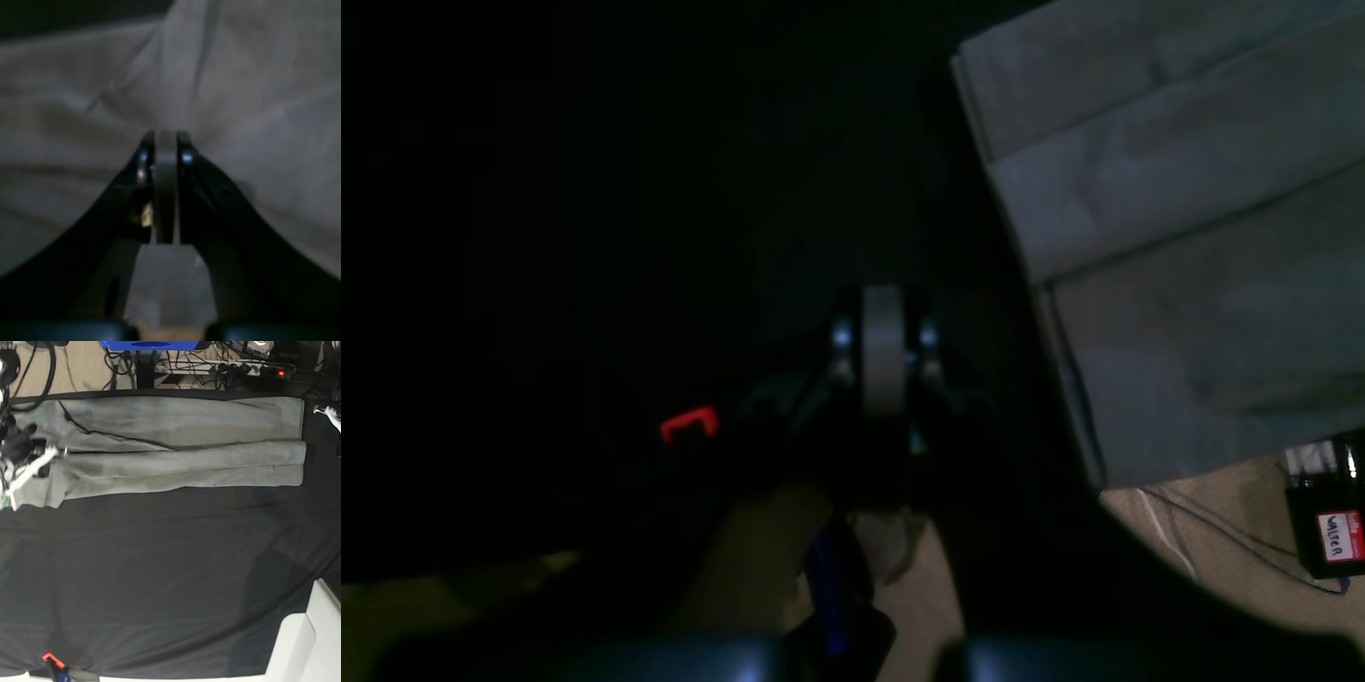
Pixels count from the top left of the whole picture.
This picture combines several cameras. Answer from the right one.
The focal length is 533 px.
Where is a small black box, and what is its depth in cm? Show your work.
Position in the image: (1334, 524)
Edge pixels: (1329, 480), (1343, 576)
Apparent size = √((1343 - 1329)² + (576 - 480)²) = 97 px
True size ≈ 13.4 cm
Depth = focal length · true size / apparent size = 533 · 13.4 / 97 = 73.6 cm
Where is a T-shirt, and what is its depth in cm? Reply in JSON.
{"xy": [1229, 214], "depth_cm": 17.6}
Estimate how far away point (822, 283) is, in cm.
23.3
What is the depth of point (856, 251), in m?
0.226
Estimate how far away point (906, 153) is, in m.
0.213
